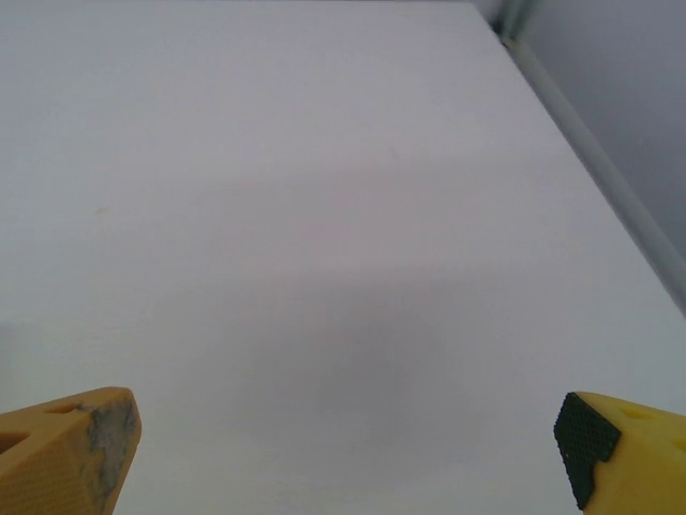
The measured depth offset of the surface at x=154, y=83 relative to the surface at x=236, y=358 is 11.7 cm.
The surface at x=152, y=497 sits 18.1 cm from the camera.
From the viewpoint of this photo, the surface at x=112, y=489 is 8.6 cm away.
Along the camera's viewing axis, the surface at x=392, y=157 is 31.7 cm out.
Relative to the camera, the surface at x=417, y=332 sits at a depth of 23.8 cm.
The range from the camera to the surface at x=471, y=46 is 42.1 cm.
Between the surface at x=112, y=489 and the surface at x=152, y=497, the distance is 11.5 cm.
